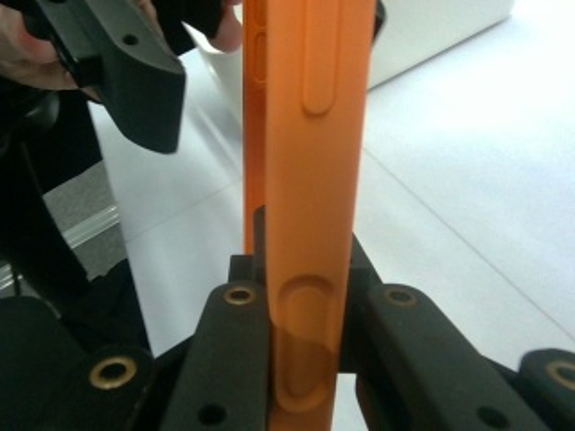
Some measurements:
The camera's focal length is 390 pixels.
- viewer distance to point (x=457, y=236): 9.6 inches
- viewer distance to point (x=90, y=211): 53.5 inches
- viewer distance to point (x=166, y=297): 10.4 inches
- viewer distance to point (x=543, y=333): 7.9 inches
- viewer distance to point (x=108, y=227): 51.0 inches
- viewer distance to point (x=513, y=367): 7.6 inches
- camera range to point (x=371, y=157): 11.8 inches
